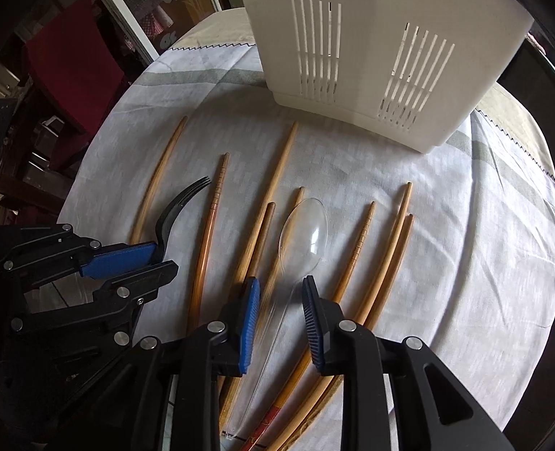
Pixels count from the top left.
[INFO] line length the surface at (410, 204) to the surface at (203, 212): 0.14 m.
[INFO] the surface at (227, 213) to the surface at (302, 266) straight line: 0.06 m.
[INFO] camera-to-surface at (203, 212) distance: 0.15 m.
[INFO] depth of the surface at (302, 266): 0.13 m.
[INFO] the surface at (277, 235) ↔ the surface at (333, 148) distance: 0.07 m.
